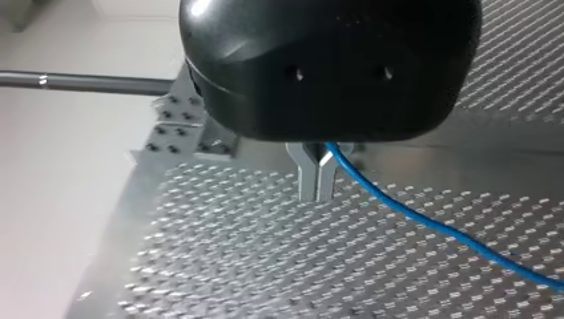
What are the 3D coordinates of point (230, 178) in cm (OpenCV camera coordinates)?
(-6.9, 0.8, 49.8)

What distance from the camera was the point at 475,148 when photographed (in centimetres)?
48.8

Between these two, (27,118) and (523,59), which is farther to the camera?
(27,118)

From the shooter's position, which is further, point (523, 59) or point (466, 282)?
point (523, 59)

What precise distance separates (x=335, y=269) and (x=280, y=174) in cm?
13.7

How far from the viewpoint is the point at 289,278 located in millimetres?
415

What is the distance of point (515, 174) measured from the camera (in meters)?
0.461

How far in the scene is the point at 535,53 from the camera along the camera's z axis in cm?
57.3

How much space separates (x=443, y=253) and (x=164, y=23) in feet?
6.111

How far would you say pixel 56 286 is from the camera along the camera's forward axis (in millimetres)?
1172

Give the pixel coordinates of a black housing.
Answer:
(333, 60)

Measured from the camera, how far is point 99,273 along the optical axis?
0.442 meters

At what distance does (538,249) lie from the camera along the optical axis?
40.7cm

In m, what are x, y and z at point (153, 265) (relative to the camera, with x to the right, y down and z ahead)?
(-0.144, 0.101, 0.439)

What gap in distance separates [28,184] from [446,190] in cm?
143.7

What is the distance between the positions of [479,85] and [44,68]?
188.4 centimetres

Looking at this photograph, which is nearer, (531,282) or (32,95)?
(531,282)

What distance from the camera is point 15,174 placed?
1439mm
